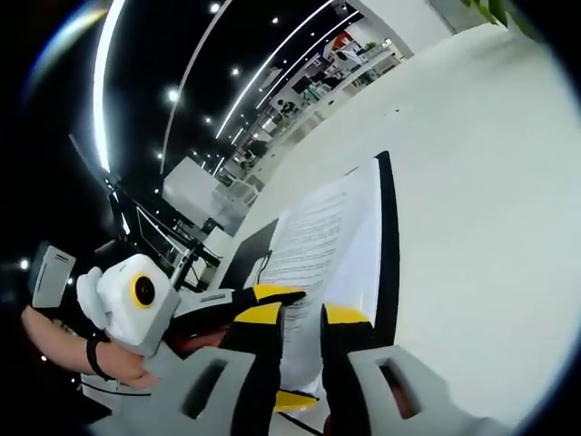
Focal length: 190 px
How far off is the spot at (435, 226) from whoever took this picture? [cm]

From the look of it, the spot at (435, 226) is 11.8 cm from the camera.

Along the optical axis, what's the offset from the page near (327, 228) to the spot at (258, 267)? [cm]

The additional distance from the camera to the spot at (258, 267), beyond the page near (327, 228), is 11.0 cm.

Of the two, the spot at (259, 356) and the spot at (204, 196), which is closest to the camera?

Of the spot at (259, 356) and the spot at (204, 196), the camera is closer to the spot at (259, 356).

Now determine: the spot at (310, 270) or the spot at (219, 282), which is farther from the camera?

In terms of distance to the camera, between the spot at (310, 270) and the spot at (219, 282) the larger belongs to the spot at (219, 282).

